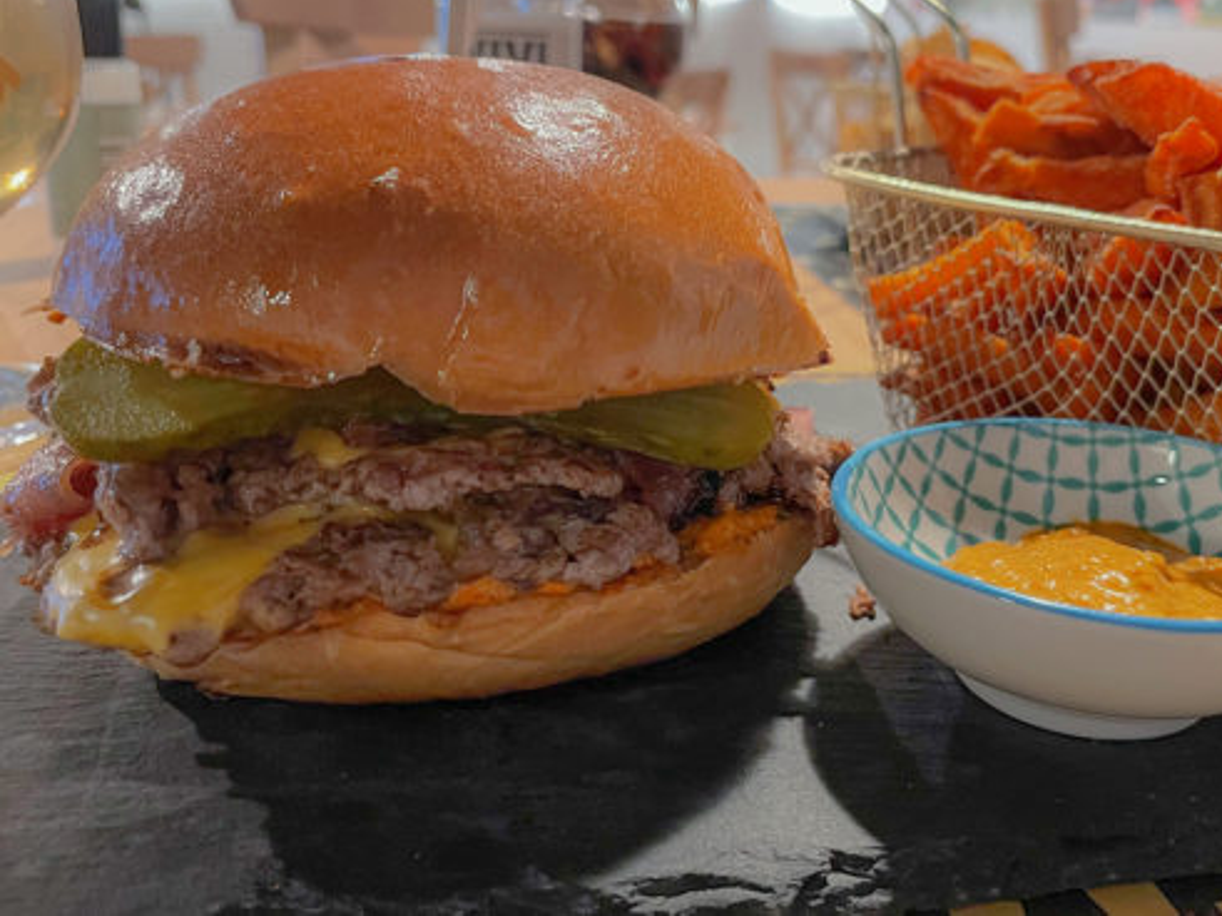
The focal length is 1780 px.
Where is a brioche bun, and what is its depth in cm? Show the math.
Location: (439, 237)
Endpoints: (73, 230), (790, 267)
Apparent size = √((790 - 73)² + (267 - 230)²) = 718 px
Real size ≈ 10.6 cm
Distance from the camera = focal length × real size / apparent size = 1780 × 10.6 / 718 = 26.3 cm
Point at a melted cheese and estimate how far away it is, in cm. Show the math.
Location: (172, 578)
Endpoints: (48, 616), (387, 514)
Apparent size = √((387 - 48)² + (616 - 514)²) = 354 px
Real size ≈ 5.2 cm
Distance from the camera = focal length × real size / apparent size = 1780 × 5.2 / 354 = 26.1 cm
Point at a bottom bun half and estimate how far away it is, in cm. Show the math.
Location: (508, 635)
Endpoints: (160, 675), (812, 551)
Apparent size = √((812 - 160)² + (675 - 551)²) = 664 px
Real size ≈ 10.1 cm
Distance from the camera = focal length × real size / apparent size = 1780 × 10.1 / 664 = 27.1 cm
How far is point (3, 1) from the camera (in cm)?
34.3
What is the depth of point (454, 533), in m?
0.274
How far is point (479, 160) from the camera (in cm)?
26.5
